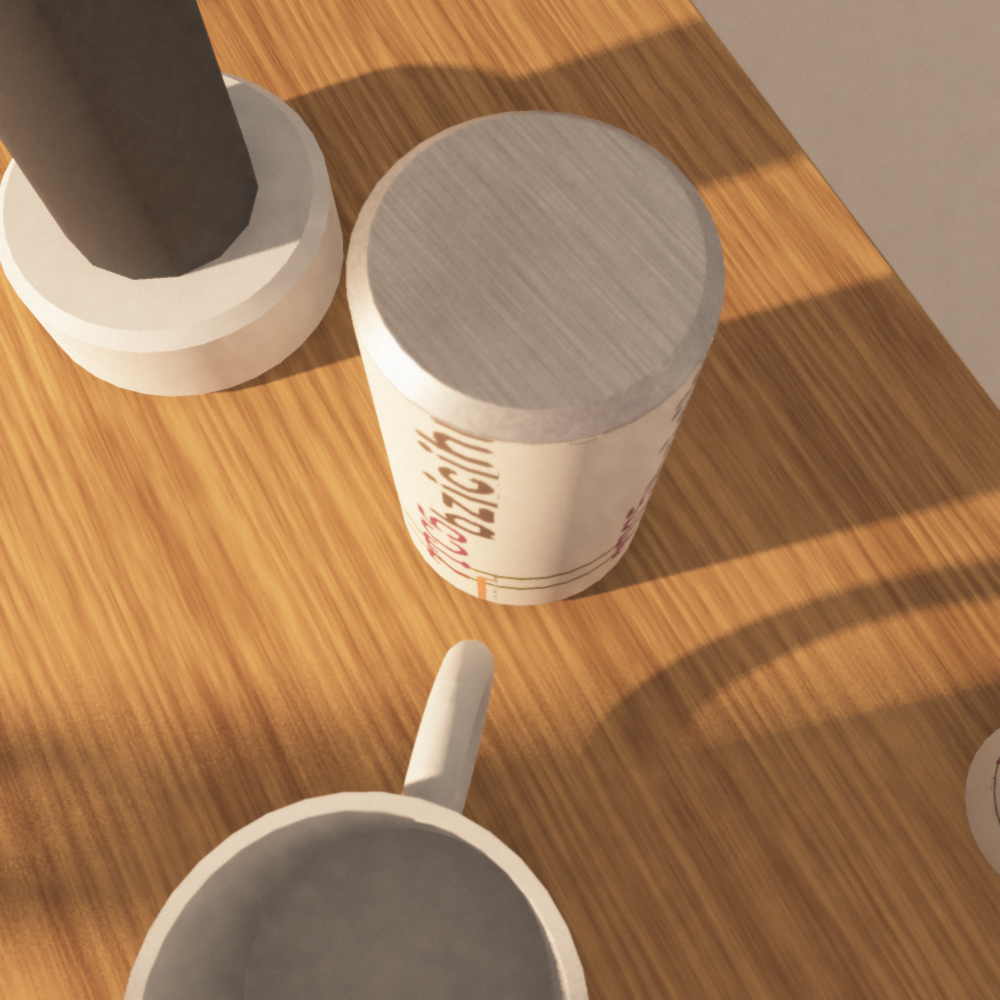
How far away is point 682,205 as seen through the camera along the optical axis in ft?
0.616

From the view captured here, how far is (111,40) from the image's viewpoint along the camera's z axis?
209 millimetres

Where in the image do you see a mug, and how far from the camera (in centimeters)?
[370,891], 26.2 centimeters

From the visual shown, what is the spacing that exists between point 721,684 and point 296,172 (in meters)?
0.178

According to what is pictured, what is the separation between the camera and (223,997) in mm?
235

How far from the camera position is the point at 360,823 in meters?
0.230

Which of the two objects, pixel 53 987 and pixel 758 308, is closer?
pixel 53 987

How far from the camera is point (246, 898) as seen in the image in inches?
9.04

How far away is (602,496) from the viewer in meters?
0.212

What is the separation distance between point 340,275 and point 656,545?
4.85 inches

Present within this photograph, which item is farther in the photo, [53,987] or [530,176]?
[53,987]

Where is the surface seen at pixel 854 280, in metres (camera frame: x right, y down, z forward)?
(0.106, -0.065, 0.322)

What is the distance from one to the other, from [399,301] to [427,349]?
10 mm

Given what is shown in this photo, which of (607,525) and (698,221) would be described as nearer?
(698,221)

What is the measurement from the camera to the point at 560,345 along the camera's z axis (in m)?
0.179

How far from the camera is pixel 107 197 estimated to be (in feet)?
0.814

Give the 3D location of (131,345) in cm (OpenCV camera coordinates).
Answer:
(-9.5, -4.0, 27.9)

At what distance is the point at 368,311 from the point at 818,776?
172 mm
